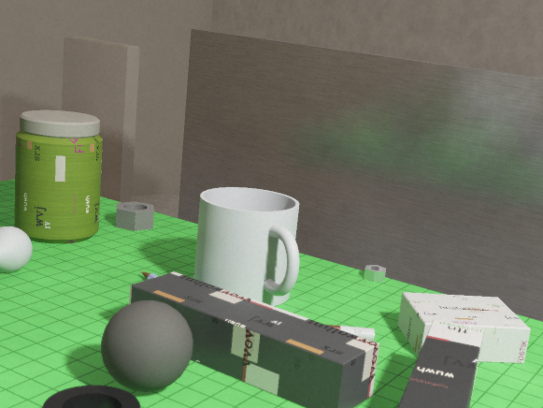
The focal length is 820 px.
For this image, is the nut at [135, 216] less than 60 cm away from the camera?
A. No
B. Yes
A. No
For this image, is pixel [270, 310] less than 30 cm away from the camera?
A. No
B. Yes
A. No
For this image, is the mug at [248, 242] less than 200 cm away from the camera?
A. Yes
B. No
A. Yes
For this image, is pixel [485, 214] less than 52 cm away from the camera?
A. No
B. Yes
A. No
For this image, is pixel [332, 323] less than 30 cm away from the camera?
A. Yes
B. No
B. No
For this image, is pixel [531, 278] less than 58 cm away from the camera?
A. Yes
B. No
B. No
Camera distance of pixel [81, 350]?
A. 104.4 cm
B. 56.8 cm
B. 56.8 cm
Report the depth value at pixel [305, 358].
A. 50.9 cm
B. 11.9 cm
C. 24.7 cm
A. 50.9 cm
